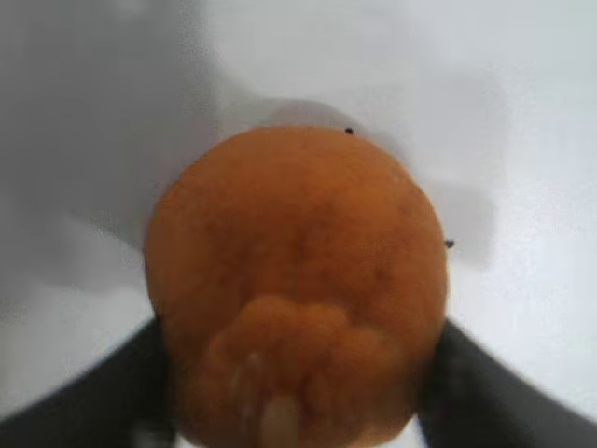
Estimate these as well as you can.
[request] What depth would a depth sensor at the camera report for the spot at pixel (x=485, y=231)? Use a full sentence.
[reply] The spot at pixel (x=485, y=231) is at a depth of 143 mm.
[request] Let me know the depth of the spot at pixel (x=388, y=100). Use a full sentence.
[reply] Seen from the camera, the spot at pixel (x=388, y=100) lies at a depth of 133 mm.
[request] is the spot at pixel (x=277, y=397) nearer to camera compared to the spot at pixel (x=506, y=220)
[reply] Yes.
[request] camera to the spot at pixel (x=215, y=67) longer than camera to the spot at pixel (x=454, y=419)?
[reply] Yes.
[request] dist the spot at pixel (x=388, y=100) to the spot at pixel (x=506, y=220)? Use a full sentence.
[reply] The distance from the spot at pixel (x=388, y=100) to the spot at pixel (x=506, y=220) is 50 mm.
[request] Say the depth of the spot at pixel (x=98, y=370). Use a full sentence.
[reply] The spot at pixel (x=98, y=370) is at a depth of 85 mm.
[request] Calculate the distance from the spot at pixel (x=98, y=370) to the spot at pixel (x=215, y=67). Use a full sentence.
[reply] Between the spot at pixel (x=98, y=370) and the spot at pixel (x=215, y=67), the distance is 81 mm.
[request] How far apart, point to point, are the spot at pixel (x=485, y=231) and the spot at pixel (x=277, y=397)? Use a full sentence.
[reply] The distance of the spot at pixel (x=485, y=231) from the spot at pixel (x=277, y=397) is about 90 mm.
